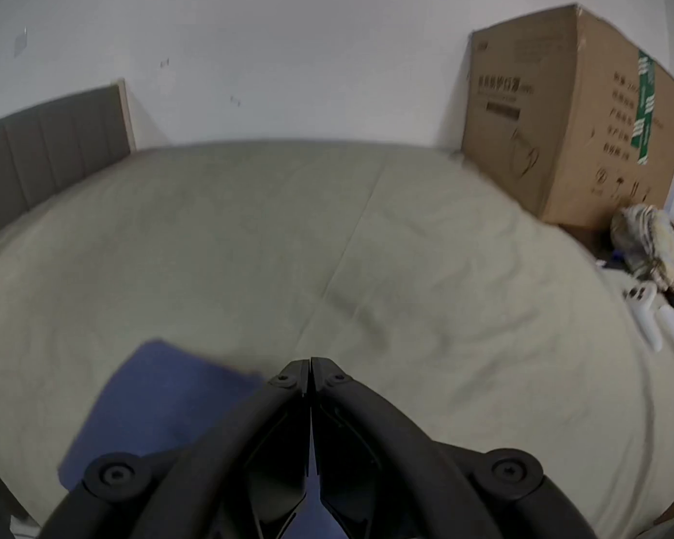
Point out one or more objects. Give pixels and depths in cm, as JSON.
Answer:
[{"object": "blue shirt", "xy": [163, 404], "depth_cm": 19.2}]

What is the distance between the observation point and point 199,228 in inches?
16.91

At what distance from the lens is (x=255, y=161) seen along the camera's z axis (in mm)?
750

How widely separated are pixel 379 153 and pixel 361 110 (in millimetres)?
249

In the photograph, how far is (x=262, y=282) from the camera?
337 millimetres

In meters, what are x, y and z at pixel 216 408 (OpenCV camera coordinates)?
(-0.096, 0.118, 0.197)

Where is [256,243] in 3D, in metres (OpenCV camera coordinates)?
(-0.121, -0.038, 0.402)

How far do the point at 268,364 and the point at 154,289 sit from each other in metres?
0.194

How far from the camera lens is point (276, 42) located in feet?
2.585

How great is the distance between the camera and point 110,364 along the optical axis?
0.695 ft

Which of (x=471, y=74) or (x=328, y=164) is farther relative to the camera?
(x=471, y=74)

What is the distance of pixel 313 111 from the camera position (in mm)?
952

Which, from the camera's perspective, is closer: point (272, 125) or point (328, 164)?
point (328, 164)

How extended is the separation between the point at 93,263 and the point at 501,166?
103.7cm

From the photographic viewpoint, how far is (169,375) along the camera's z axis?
0.706ft

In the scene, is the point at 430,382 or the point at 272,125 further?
the point at 272,125

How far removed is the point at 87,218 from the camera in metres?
0.454

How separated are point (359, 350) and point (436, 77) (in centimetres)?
102.2
